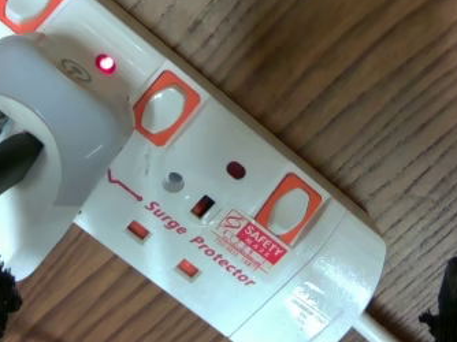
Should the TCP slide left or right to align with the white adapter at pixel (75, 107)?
Left
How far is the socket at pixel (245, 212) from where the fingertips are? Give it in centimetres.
5.5 centimetres
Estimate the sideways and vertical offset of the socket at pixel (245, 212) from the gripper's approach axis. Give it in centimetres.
Right: 0.6 centimetres, down: 2.1 centimetres
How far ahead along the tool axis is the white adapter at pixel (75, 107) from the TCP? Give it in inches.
1.2 inches
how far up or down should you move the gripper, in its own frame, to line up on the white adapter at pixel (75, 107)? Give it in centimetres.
Up: 2.7 centimetres
